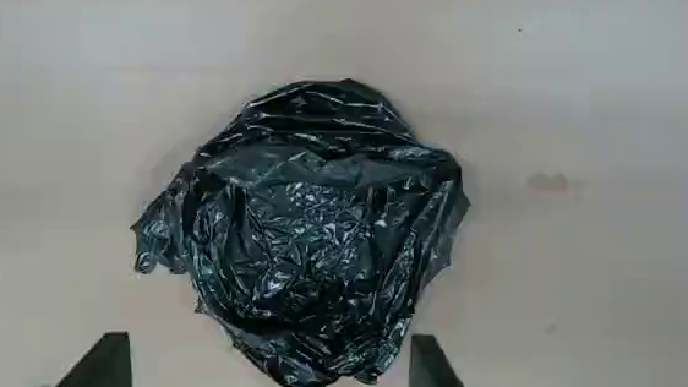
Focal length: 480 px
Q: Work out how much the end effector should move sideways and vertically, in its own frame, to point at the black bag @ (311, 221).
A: right by 1.7 centimetres and down by 4.7 centimetres
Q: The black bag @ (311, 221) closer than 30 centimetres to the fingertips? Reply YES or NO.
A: NO
